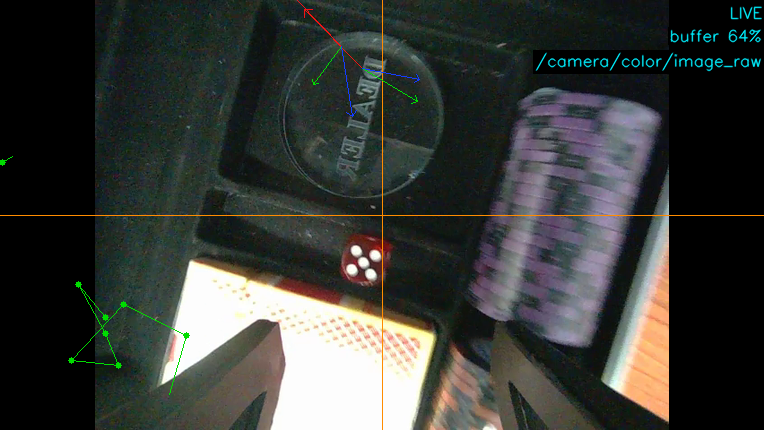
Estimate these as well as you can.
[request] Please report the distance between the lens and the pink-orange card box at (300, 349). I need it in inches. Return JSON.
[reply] {"estimate_in": 4.8}
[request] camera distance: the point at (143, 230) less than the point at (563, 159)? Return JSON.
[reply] {"estimate": false}
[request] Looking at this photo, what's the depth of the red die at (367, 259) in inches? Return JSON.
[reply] {"estimate_in": 4.9}
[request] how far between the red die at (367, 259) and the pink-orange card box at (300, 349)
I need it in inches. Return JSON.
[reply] {"estimate_in": 1.5}
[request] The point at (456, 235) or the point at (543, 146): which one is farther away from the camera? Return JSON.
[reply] {"estimate": "point at (456, 235)"}
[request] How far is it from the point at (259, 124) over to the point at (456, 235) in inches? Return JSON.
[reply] {"estimate_in": 3.4}
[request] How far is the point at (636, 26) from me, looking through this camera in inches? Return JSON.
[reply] {"estimate_in": 4.0}
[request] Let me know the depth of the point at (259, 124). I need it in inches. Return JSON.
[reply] {"estimate_in": 5.4}
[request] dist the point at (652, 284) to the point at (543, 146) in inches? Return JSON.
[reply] {"estimate_in": 2.1}
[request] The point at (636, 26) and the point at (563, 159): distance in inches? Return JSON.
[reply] {"estimate_in": 1.9}
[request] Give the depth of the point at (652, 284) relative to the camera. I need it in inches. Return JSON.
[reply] {"estimate_in": 4.1}
